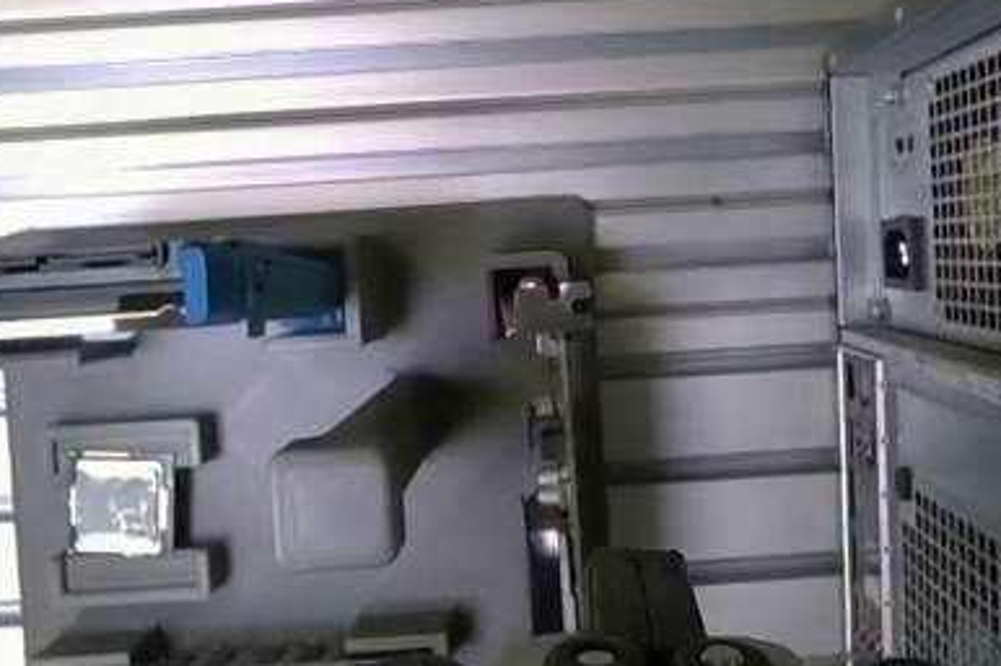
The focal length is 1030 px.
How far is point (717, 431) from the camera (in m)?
0.38
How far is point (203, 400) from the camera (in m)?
0.37
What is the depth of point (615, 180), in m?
0.38
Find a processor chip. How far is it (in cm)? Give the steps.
Pixel: (123, 488)
Opposite edges: (120, 452), (120, 555)
Span in the image = 555 - 452 = 103 px
Physical span ≈ 3.7 cm
Distance from the camera = focal length × physical span / span in the image = 1030 × 3.7 / 103 = 37.0 cm
